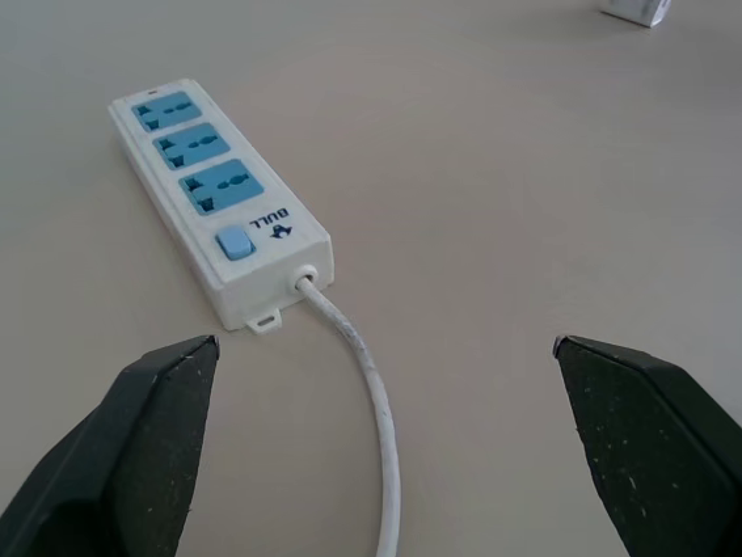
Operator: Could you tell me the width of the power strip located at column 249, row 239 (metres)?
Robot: 0.056 m
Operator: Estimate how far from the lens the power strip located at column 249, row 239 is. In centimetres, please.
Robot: 22.1 cm
